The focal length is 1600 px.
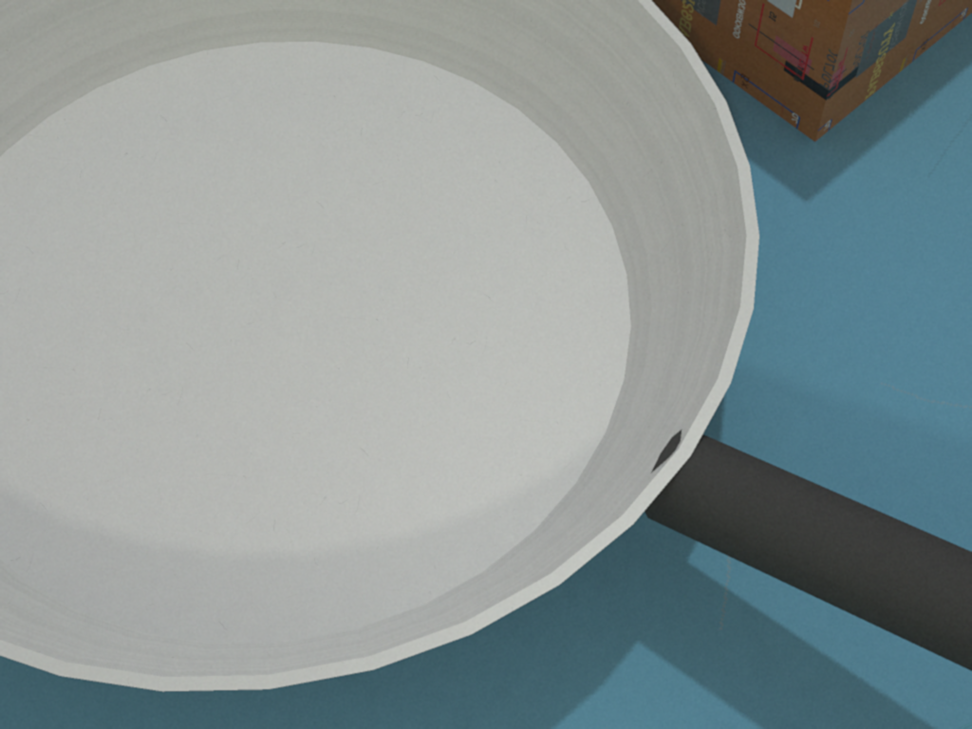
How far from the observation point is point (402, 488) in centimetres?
38.6

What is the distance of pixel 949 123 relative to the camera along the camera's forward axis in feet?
1.482

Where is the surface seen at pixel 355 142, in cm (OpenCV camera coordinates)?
(-3.6, -6.1, 44.3)

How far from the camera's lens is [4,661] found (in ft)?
1.204

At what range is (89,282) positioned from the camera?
1.373 feet

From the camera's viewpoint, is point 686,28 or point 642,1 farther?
point 686,28

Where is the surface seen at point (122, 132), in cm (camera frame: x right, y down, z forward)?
(-10.1, -6.5, 44.6)

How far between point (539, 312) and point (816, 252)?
0.078 metres

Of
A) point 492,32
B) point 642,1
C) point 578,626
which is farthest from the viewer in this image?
point 492,32

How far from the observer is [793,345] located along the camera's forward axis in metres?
0.412

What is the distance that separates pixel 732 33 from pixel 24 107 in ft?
0.648

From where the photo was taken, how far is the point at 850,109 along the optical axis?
0.451m

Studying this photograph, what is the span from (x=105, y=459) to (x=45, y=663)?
80mm

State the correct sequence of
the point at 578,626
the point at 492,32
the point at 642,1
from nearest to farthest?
the point at 578,626 → the point at 642,1 → the point at 492,32

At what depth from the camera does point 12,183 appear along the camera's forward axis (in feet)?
1.430

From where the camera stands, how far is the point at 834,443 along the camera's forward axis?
1.302 feet

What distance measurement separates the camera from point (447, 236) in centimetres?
42.6

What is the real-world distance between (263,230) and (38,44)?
8.4 cm

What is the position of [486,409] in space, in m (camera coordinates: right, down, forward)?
(0.000, 0.011, 0.398)

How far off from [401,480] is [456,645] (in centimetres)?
4.3

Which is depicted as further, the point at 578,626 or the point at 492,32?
the point at 492,32

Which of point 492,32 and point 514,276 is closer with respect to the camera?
point 514,276

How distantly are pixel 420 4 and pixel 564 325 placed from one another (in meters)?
0.108
